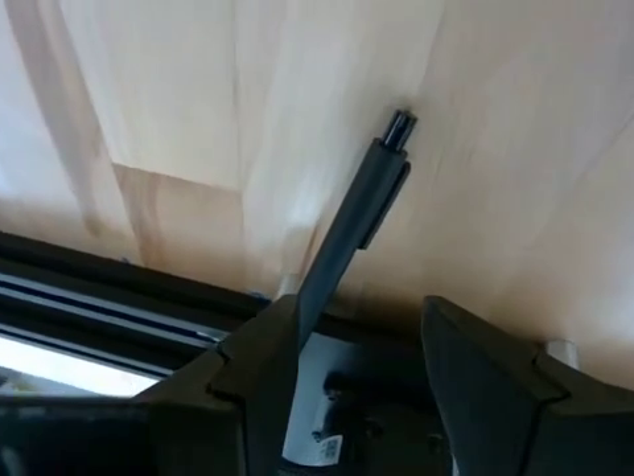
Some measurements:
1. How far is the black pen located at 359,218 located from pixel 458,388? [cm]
5.8 cm
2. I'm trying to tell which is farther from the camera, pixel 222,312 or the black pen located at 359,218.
pixel 222,312
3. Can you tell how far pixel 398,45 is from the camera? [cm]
9.7 cm
